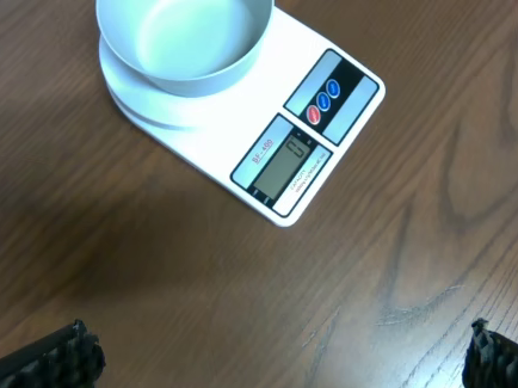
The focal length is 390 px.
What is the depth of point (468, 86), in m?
0.345
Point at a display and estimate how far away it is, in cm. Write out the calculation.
Location: (284, 165)
Edges: (263, 193), (300, 141)
Apparent size = √((300 − 263)² + (193 − 141)²) = 64 px
True size ≈ 5.1 cm
Depth = focal length × true size / apparent size = 390 × 5.1 / 64 = 31.1 cm
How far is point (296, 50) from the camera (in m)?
0.321
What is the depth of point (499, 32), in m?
0.358
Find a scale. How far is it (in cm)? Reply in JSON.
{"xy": [265, 133], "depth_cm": 30.7}
